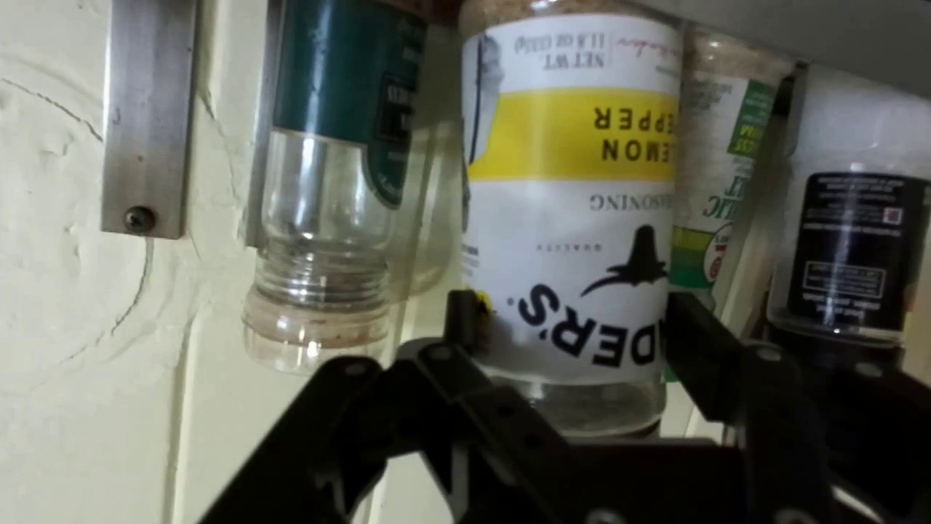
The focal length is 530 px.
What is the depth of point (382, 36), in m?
0.154
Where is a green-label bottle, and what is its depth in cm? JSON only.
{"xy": [331, 109], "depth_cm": 15.4}
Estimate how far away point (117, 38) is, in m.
0.168
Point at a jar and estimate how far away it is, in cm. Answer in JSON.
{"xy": [574, 146], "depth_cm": 13.5}
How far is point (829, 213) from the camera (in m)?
0.184
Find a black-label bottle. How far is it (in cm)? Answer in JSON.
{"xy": [858, 255], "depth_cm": 17.9}
